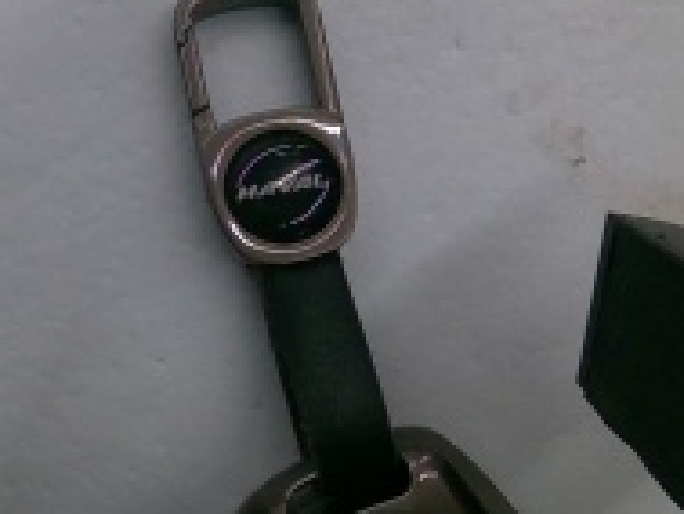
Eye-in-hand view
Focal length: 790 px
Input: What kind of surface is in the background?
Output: It is a plain, pale grey or white surface with a few faint marks.
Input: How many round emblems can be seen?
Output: Just one.
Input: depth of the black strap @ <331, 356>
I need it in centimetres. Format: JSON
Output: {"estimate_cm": 10.4}
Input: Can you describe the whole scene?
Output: A keychain with a metal clip, a round black emblem and a dark strap lies on a pale surface. The strap leads down to a shiny dark metallic piece that is cut off by the bottom edge. A dark, angular object is partly in view on the right.
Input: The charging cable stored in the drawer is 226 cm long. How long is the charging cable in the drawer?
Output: The charging cable in the drawer is 226 cm long.
